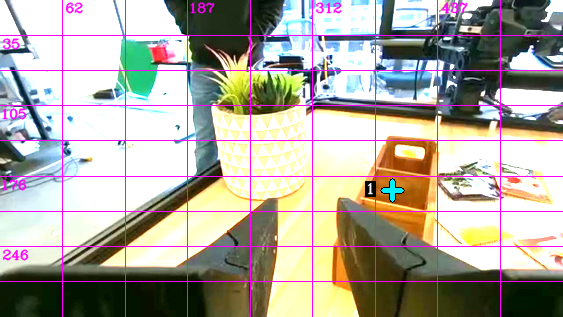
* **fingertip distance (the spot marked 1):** 26.9cm
